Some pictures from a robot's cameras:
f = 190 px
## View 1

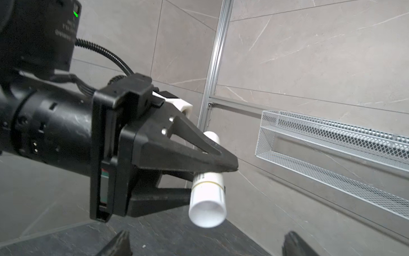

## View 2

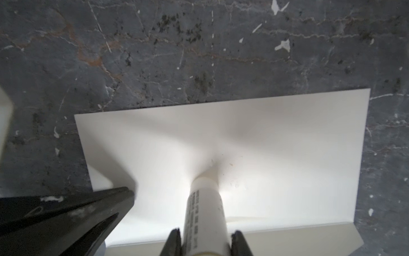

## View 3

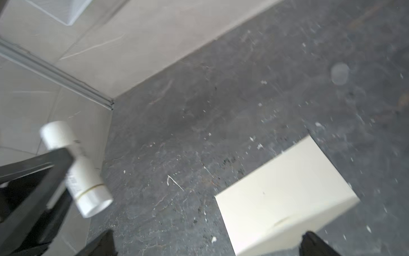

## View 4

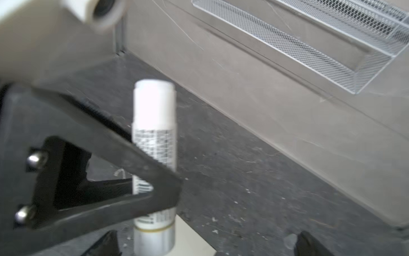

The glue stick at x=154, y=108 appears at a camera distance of 0.10 meters.
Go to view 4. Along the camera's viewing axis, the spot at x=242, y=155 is 0.59 meters out.
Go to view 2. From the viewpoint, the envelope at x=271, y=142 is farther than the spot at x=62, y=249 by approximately 0.05 meters.
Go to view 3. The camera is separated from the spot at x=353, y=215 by 0.27 meters.
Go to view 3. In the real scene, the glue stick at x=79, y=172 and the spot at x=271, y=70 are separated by 0.41 meters, point to point.
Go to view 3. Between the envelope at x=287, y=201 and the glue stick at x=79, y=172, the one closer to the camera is the glue stick.
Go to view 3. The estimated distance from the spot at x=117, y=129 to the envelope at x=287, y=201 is 0.65 meters.
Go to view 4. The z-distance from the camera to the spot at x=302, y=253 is 0.08 meters.
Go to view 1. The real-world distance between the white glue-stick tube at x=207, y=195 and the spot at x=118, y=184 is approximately 0.06 meters.
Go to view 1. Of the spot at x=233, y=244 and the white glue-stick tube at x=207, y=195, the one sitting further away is the spot at x=233, y=244.
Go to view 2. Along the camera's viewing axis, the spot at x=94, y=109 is 0.14 meters out.
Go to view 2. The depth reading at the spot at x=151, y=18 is 0.13 meters.
